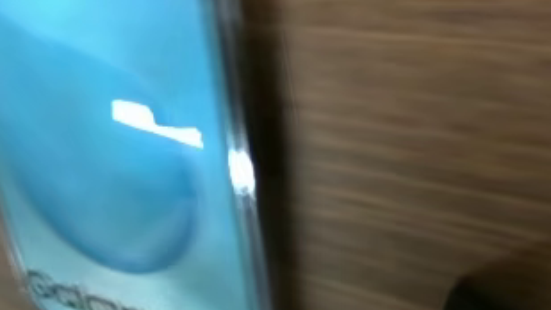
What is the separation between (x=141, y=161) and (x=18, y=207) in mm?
44

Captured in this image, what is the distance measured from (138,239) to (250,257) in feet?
0.079

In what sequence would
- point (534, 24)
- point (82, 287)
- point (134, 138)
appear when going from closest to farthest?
point (534, 24), point (134, 138), point (82, 287)

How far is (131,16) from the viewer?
0.295 feet

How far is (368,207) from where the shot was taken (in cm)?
10.3

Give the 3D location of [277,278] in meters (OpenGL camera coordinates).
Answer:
(0.000, -0.024, -0.119)

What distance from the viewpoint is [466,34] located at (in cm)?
8.4

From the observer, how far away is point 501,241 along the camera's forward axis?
3.83 inches

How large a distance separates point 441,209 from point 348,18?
3.4 centimetres

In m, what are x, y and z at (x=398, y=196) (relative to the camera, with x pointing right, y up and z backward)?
(0.019, -0.006, -0.100)

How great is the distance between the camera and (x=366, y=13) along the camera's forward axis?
8.7cm

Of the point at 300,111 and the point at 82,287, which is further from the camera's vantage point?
the point at 82,287

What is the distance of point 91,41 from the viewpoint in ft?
0.314

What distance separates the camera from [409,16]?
0.085 meters

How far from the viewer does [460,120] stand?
0.295ft

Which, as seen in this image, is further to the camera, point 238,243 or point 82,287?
point 82,287

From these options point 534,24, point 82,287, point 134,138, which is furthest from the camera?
point 82,287

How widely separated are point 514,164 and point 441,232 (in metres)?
0.017

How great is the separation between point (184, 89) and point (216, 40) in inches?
0.41

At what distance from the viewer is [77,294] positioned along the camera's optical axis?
0.134 meters

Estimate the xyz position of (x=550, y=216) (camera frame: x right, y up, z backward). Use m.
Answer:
(0.038, -0.008, -0.093)

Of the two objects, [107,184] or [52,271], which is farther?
[52,271]
